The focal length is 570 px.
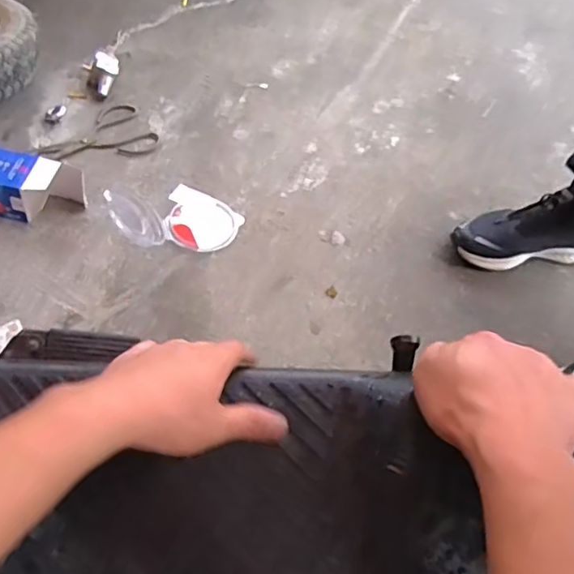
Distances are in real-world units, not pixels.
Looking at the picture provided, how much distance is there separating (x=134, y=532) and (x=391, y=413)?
0.193 metres

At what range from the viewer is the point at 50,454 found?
274 mm

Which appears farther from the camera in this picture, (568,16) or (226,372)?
(568,16)

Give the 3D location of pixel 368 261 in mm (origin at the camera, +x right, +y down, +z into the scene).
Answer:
(117, -38, 969)

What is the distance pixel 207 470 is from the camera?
1.274ft

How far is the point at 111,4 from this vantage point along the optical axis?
1.327 m

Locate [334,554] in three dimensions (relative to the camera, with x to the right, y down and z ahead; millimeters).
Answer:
(27, 175, 382)

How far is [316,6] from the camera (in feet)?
4.672

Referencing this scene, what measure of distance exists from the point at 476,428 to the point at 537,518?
2.38 inches

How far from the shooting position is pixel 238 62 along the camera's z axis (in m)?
1.259

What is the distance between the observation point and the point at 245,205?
99.0cm

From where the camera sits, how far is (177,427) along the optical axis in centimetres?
33.5

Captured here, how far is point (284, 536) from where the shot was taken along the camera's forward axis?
1.262ft

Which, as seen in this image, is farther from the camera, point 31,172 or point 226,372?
point 31,172

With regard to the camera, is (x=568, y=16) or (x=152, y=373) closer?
(x=152, y=373)

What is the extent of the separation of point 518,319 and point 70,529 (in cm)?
77.3

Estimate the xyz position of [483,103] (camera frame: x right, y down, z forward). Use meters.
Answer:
(0.380, -0.371, 1.306)

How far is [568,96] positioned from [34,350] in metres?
1.245

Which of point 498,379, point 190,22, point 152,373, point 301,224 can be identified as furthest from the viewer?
point 190,22

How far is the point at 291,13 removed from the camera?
139.2 centimetres

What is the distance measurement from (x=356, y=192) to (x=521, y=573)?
32.36 inches

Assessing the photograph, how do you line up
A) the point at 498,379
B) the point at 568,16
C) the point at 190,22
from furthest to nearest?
the point at 568,16
the point at 190,22
the point at 498,379

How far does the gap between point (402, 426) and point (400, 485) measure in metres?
0.039
